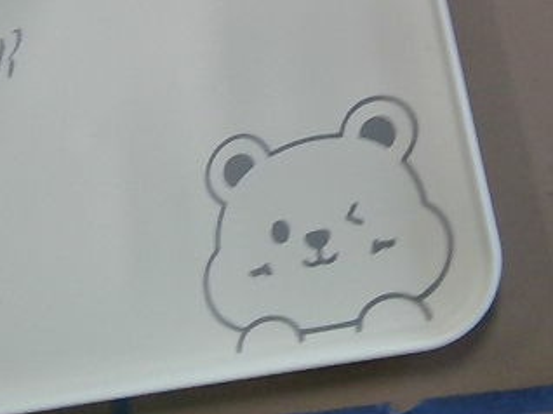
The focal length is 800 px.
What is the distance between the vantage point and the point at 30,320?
1.334 feet

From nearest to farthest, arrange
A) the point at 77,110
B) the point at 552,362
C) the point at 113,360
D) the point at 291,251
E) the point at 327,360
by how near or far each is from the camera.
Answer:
the point at 552,362, the point at 327,360, the point at 291,251, the point at 113,360, the point at 77,110

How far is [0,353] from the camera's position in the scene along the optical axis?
0.409m

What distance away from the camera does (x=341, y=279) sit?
1.138ft

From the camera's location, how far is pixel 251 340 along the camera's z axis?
0.357m

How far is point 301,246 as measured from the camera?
0.358m

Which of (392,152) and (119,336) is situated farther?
(119,336)

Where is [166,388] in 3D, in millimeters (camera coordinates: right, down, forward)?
(-48, 79, 359)

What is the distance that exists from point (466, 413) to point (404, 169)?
0.329 ft

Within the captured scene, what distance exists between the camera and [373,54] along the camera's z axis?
1.197ft

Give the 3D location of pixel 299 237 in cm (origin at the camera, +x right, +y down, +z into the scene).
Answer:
(1.0, 1.3, 35.9)

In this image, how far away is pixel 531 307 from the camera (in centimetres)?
31.6

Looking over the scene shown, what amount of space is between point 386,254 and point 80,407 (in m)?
0.163

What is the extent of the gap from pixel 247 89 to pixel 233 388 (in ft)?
0.456

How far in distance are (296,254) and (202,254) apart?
47 millimetres

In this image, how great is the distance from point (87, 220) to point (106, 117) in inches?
2.16

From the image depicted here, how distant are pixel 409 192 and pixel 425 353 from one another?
66mm

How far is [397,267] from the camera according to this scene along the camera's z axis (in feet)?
1.110

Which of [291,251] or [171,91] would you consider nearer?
[291,251]

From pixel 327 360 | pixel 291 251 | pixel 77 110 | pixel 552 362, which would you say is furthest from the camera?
pixel 77 110

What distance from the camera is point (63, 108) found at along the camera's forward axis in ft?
1.414

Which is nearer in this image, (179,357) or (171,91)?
(179,357)

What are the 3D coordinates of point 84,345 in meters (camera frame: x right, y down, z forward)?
(-0.092, 0.066, 0.391)
